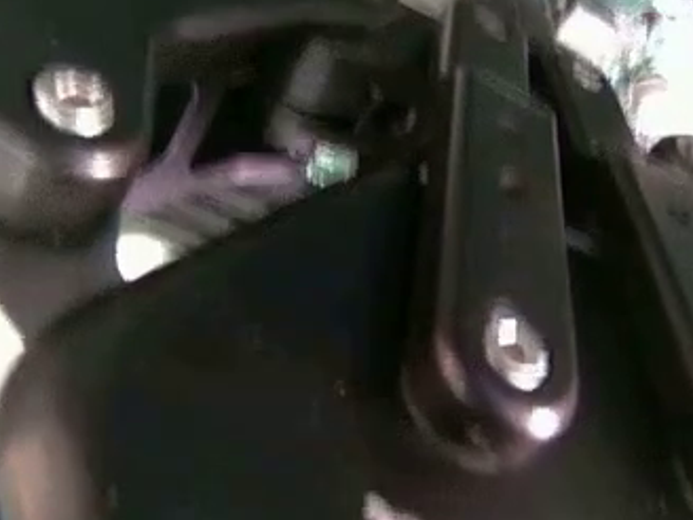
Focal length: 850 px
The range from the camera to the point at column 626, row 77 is 16.3 cm.
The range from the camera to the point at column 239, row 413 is 5.8 cm.
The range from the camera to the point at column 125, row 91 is 7.5 cm.
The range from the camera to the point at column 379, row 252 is 7.4 cm.
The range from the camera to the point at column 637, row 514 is 6.3 cm.
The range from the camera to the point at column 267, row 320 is 6.4 cm.
